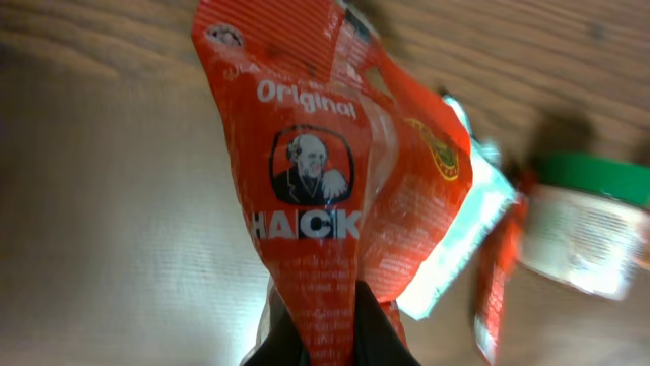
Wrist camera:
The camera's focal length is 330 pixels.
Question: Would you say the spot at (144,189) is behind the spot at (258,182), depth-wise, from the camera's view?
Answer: Yes.

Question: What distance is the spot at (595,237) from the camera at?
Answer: 0.198 meters.

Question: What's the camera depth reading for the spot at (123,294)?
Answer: 0.204 meters.

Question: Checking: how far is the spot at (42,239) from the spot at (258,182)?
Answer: 0.195 meters.

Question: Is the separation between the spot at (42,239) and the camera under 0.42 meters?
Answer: Yes.

